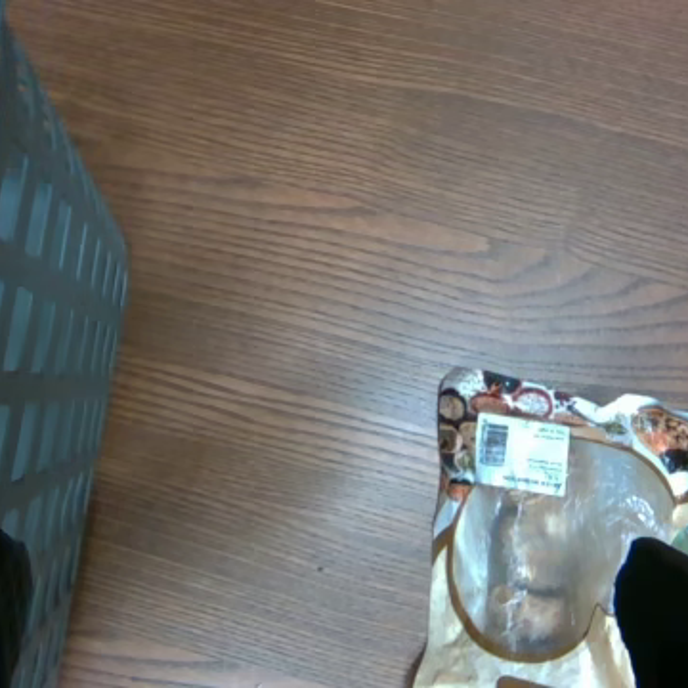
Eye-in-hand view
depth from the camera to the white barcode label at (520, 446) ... 0.34 m
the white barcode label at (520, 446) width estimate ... 0.05 m
